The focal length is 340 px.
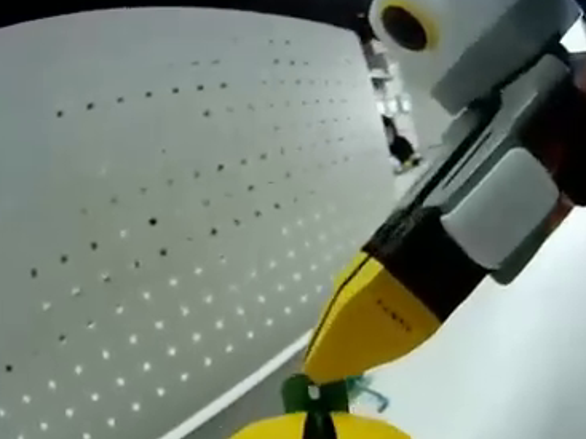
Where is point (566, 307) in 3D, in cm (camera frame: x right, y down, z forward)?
(26.8, 7.9, 24.5)

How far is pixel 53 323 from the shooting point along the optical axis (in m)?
0.187

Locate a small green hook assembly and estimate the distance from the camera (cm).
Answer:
(312,399), 11.1 cm

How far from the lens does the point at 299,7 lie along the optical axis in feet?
10.447

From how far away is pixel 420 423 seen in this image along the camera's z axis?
7.60 inches

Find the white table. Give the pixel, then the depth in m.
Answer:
(564, 391), 0.158 m

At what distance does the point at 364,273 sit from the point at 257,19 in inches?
13.53

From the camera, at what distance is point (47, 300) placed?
0.613 ft

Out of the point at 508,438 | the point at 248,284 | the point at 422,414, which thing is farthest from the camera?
the point at 248,284

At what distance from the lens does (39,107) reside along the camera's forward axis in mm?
187

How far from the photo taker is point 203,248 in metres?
0.280

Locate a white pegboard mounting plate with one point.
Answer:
(83, 232)

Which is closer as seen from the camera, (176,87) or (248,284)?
(176,87)

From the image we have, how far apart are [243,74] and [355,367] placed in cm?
30.2

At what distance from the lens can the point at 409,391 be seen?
230 millimetres

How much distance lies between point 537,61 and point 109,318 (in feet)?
0.930

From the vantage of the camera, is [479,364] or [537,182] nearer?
[537,182]

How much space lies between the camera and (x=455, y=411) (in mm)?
192

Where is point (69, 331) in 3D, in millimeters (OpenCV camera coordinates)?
(-162, 75, 195)

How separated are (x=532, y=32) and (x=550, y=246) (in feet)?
1.409
